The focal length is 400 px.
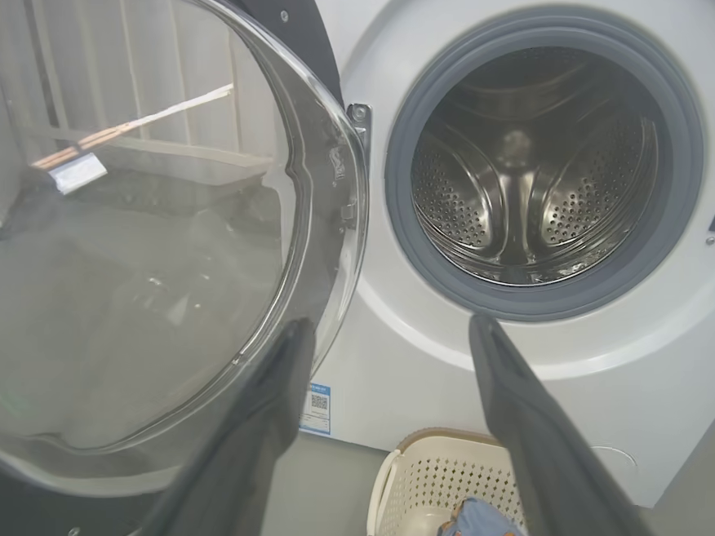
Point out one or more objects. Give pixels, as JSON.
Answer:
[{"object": "open door", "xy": [92, 222]}]

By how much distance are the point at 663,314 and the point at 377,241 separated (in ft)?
1.146

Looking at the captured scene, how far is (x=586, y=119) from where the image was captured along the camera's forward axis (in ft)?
2.163

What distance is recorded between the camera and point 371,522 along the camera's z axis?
0.404 metres

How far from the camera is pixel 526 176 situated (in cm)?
73.2

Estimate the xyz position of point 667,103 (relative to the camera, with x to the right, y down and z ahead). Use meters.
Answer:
(0.293, -0.158, 0.349)

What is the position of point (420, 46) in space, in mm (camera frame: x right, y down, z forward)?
(63, -219, 399)

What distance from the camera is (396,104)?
0.429m

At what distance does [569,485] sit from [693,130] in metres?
0.445

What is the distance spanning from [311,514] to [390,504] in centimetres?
14.7

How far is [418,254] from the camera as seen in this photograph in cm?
49.2

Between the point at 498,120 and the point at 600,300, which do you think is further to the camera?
the point at 498,120

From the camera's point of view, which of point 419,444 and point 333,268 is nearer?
point 333,268

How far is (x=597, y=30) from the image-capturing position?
1.144 feet

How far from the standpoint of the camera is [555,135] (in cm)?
68.7

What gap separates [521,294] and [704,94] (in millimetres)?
275

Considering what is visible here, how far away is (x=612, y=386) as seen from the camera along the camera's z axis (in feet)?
1.519

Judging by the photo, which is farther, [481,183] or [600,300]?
[481,183]
